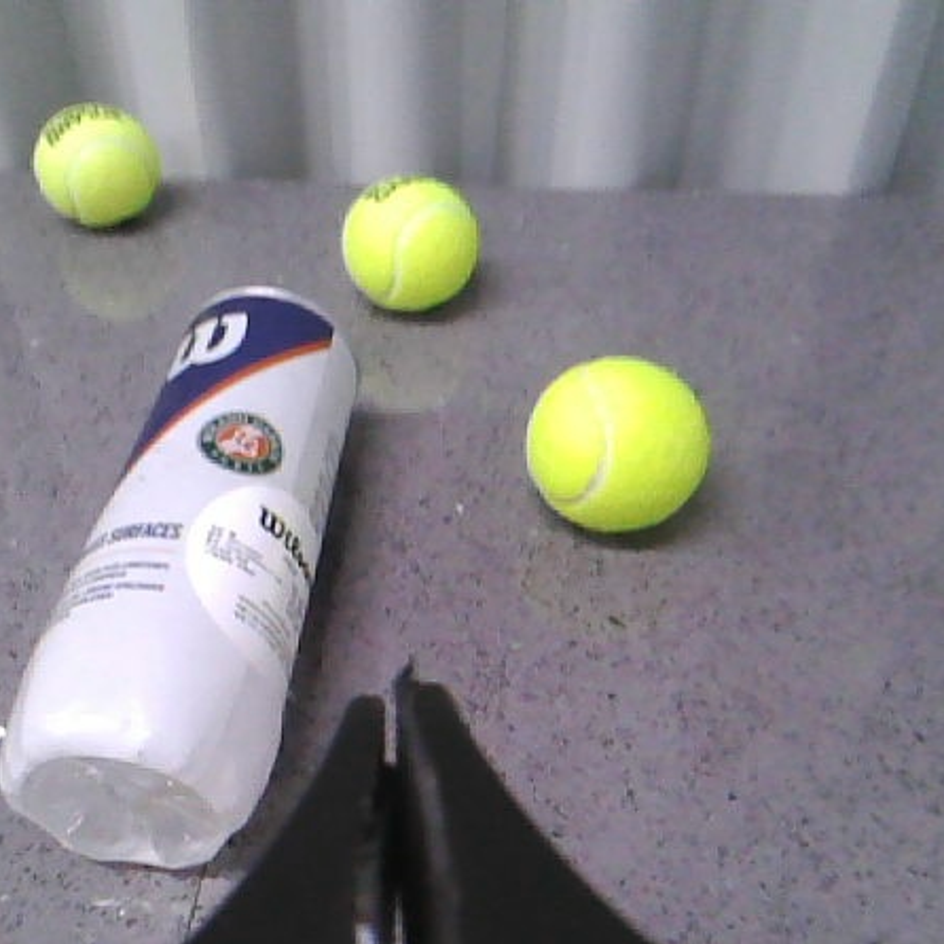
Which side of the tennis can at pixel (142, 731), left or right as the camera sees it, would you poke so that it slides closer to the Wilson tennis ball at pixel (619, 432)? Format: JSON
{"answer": "left"}
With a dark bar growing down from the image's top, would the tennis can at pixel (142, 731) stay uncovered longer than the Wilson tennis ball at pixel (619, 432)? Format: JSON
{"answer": "yes"}
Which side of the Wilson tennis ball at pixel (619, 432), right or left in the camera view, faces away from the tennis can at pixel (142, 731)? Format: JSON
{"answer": "right"}
